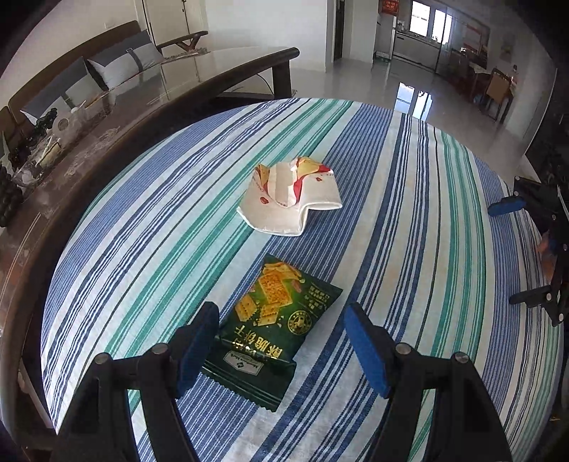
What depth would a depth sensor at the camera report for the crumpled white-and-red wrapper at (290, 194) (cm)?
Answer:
16.2 centimeters
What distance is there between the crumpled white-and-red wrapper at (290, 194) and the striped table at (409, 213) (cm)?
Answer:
10.4 centimeters
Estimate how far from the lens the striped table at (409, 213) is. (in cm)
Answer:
16.4 centimeters
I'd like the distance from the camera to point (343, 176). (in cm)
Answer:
18.7 centimeters
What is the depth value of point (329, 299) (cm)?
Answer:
12.0 centimeters
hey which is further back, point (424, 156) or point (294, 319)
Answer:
point (424, 156)
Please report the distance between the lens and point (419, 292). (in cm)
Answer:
12.8 centimeters
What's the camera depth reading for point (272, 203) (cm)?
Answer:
15.9 centimeters
